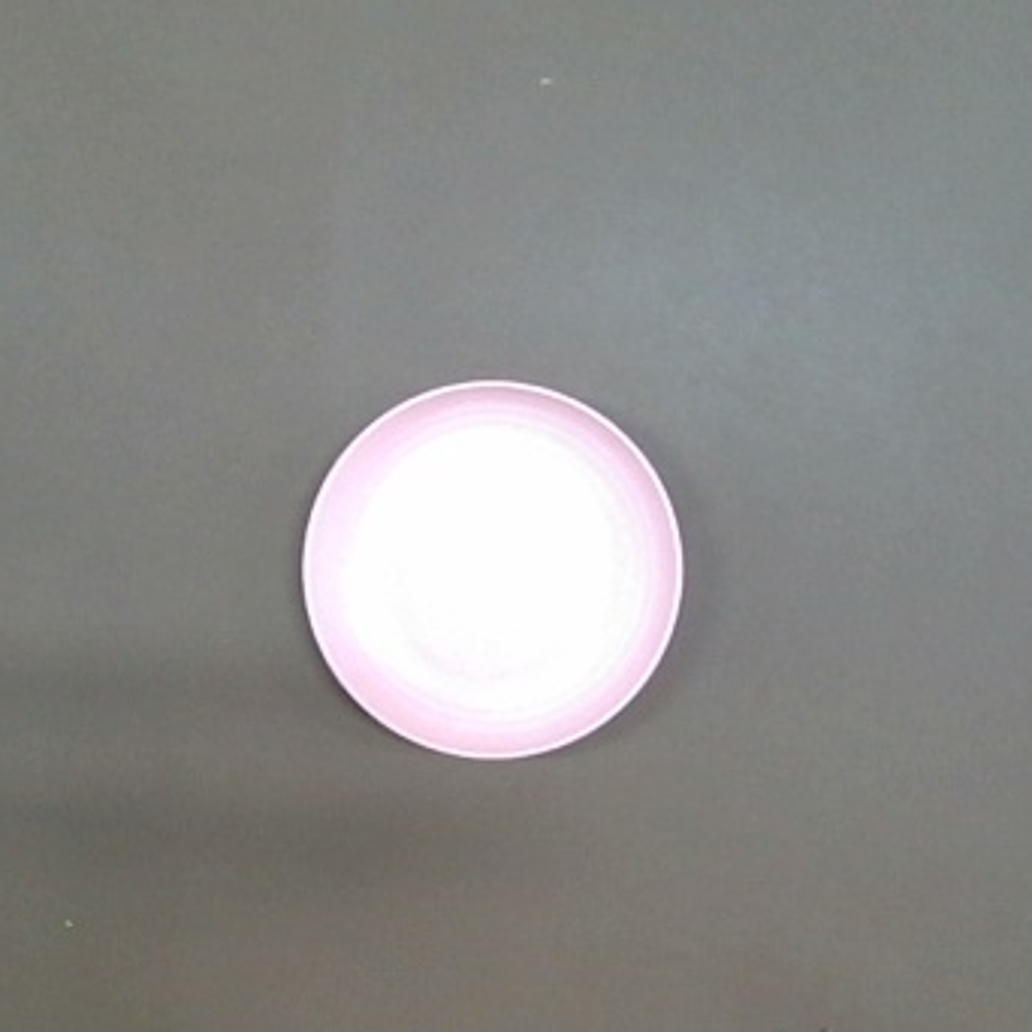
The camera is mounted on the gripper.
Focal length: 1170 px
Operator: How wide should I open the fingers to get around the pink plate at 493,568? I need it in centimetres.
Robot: About 19.7 centimetres.
